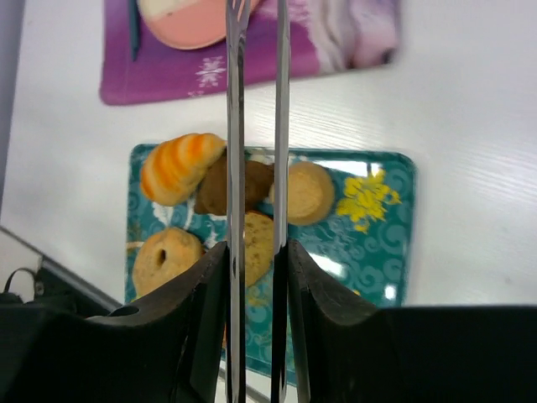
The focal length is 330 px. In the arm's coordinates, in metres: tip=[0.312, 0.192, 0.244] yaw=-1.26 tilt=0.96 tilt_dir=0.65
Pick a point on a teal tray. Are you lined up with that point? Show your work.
Teal tray: at (361, 243)
Going straight down, the gripper lands at: (356, 222)
Gap right in the picture ≈ 0.004 m
Gap up in the picture ≈ -0.022 m
Picture right, in the arm's axes = (cos(yaw), sin(yaw)) = (cos(-1.26), sin(-1.26)) = (0.306, -0.952)
Picture up, in the arm's axes = (-sin(yaw), cos(yaw)) = (0.952, 0.306)
Move = gap right · picture right + gap up · picture up = 0.004 · (0.306, -0.952) + (-0.022) · (0.952, 0.306) = (-0.020, -0.011) m
Goal = tip + move = (0.312, 0.192) + (-0.020, -0.011) = (0.292, 0.181) m
Distance to move = √((-0.020)² + (-0.011)²) = 0.023 m
Lined up (within 0.02 m)? 0.023 ≥ 0.02, so no
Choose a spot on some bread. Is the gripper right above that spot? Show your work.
Bread: at (172, 249)
Going straight down, the gripper lands at: (356, 222)
Gap right in the picture ≈ -0.221 m
Gap up in the picture ≈ -0.034 m
Picture right, in the arm's axes = (cos(yaw), sin(yaw)) = (cos(-1.26), sin(-1.26)) = (0.306, -0.952)
Picture up, in the arm's axes = (-sin(yaw), cos(yaw)) = (0.952, 0.306)
Move = gap right · picture right + gap up · picture up = -0.221 · (0.306, -0.952) + (-0.034) · (0.952, 0.306) = (-0.100, 0.200) m
Goal = tip + move = (0.312, 0.192) + (-0.100, 0.200) = (0.212, 0.392) m
Distance to move = √((-0.100)² + 0.200²) = 0.224 m
Lined up (within 0.02 m)? 0.224 ≥ 0.02, so no
